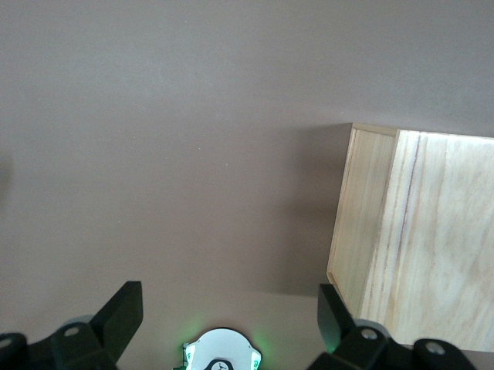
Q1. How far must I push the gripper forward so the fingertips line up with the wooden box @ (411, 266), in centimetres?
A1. That'd be 28.4 centimetres.

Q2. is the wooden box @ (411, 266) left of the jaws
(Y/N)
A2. N.

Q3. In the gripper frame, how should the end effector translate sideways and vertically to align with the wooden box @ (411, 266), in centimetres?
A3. Go 25.7 centimetres right and 8.2 centimetres down.

